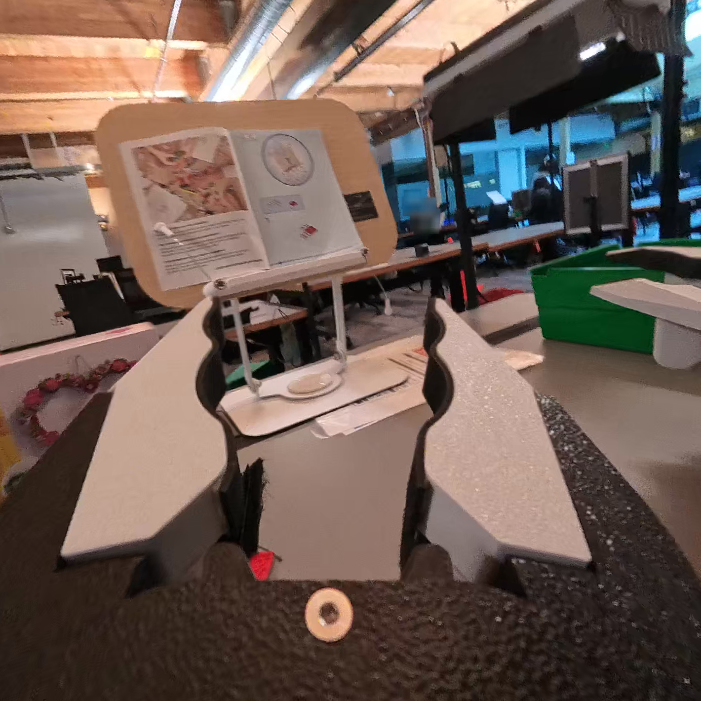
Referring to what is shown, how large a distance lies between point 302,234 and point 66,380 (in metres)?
0.296

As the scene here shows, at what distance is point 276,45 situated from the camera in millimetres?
3625

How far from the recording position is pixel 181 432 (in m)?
0.078

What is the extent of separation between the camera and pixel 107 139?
0.401 m

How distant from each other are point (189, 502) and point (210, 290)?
1.277 ft

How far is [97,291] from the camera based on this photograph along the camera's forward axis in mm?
2353

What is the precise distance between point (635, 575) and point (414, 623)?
35 millimetres

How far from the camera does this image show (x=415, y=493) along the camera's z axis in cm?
7.8

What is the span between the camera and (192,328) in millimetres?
109

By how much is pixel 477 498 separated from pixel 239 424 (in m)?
0.423

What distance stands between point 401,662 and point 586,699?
20 millimetres

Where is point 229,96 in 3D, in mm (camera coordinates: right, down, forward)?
(-1419, -2946, 4408)

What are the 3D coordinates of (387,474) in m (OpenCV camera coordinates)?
(0.029, 0.102, 0.336)

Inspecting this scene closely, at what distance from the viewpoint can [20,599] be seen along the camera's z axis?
52 millimetres

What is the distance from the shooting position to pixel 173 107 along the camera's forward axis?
0.430m

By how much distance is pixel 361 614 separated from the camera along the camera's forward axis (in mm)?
51

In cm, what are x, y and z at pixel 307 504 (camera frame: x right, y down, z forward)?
(-3.5, 12.0, 31.3)
